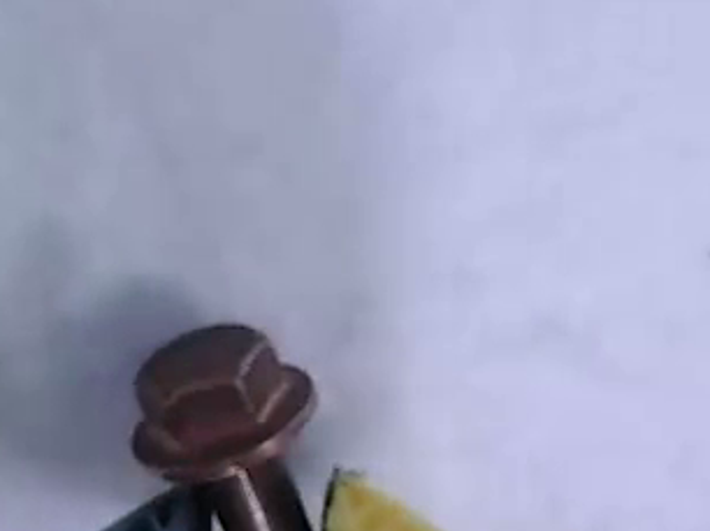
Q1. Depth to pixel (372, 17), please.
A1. 4.7 inches

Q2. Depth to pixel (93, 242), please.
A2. 4.5 inches

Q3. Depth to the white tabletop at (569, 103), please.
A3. 5.1 inches

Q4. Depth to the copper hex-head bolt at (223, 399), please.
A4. 4.3 inches

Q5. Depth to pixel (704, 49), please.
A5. 5.3 inches

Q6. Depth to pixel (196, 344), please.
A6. 4.6 inches

